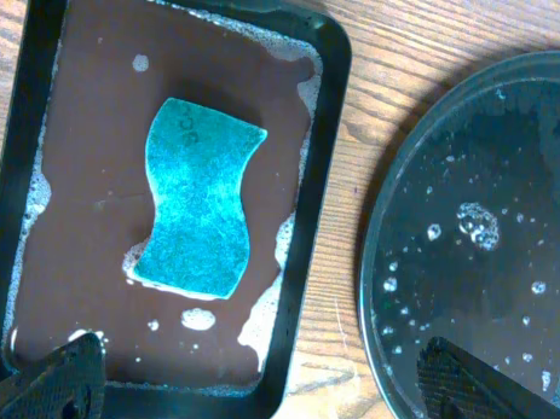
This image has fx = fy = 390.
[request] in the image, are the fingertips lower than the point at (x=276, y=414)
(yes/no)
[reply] No
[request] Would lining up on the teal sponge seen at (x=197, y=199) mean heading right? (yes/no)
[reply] No
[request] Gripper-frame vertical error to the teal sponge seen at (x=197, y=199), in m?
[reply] 0.027 down
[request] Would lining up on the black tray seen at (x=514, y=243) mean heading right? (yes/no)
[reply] Yes
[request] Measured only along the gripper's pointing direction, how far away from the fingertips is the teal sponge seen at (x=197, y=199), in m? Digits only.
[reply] 0.157
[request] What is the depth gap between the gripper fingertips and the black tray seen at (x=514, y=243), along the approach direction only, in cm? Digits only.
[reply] 21.8
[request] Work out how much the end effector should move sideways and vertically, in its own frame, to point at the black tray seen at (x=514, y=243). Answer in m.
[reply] 0.215 right / 0.093 down
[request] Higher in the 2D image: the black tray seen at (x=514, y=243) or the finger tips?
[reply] The black tray seen at (x=514, y=243)
